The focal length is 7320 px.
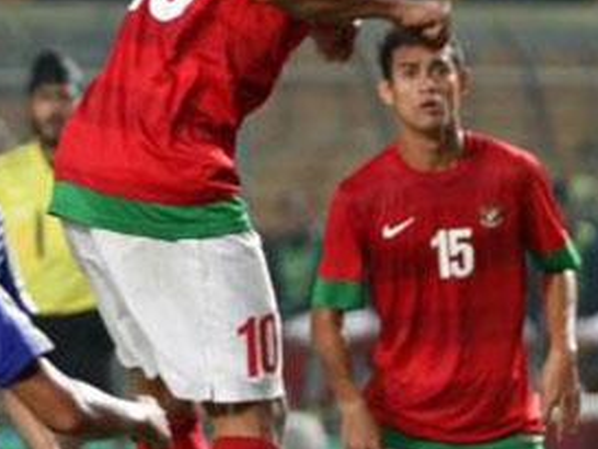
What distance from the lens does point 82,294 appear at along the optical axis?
30798mm

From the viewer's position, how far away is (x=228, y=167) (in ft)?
57.3

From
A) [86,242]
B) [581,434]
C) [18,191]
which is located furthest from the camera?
[581,434]

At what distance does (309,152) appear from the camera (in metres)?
46.9

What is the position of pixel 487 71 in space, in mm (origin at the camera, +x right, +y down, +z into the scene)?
(1208, -983, 46909)

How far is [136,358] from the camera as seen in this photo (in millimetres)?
17578

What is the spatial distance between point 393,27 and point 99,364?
11.8 metres

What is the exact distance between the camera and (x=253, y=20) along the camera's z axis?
56.8ft

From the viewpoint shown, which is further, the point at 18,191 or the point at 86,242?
the point at 18,191

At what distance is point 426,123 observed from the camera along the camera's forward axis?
20391mm

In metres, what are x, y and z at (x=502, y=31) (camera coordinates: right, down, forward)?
(1.30, -1.23, 46.75)

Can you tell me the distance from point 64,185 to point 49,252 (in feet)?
42.8

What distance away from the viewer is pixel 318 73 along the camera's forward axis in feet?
154

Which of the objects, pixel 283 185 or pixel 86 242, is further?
pixel 283 185

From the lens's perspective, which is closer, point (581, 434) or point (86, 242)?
point (86, 242)

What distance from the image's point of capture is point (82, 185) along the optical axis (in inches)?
693

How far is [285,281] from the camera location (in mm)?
47749

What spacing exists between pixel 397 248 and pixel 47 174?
35.3ft

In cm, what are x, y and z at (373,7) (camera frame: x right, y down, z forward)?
(17, -49, 1661)

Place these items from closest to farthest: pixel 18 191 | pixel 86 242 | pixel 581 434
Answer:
pixel 86 242 → pixel 18 191 → pixel 581 434

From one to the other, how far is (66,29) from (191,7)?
94.0 feet

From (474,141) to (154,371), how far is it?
10.8ft

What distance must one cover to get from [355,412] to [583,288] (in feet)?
89.6
